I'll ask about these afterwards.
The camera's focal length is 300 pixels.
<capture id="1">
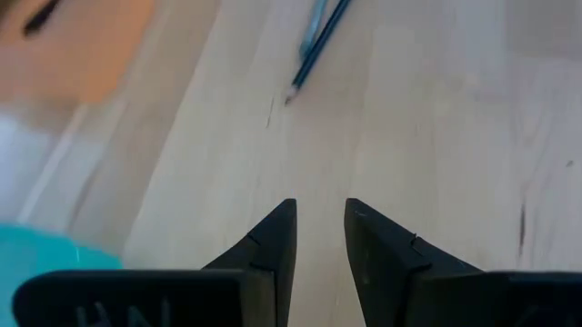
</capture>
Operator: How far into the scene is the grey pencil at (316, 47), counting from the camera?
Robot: about 23.2 cm
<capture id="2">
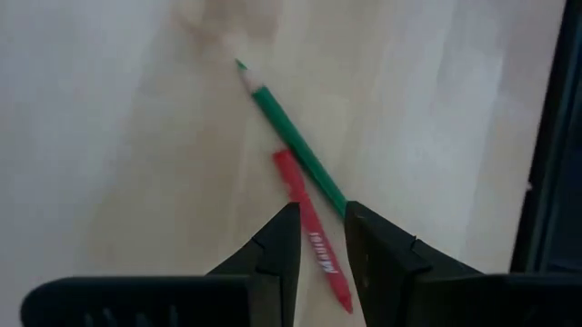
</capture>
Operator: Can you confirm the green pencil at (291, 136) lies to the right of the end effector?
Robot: no
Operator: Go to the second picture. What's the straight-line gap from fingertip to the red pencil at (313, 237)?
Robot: about 3.8 cm
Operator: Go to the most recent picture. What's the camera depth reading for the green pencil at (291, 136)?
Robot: about 13.6 cm
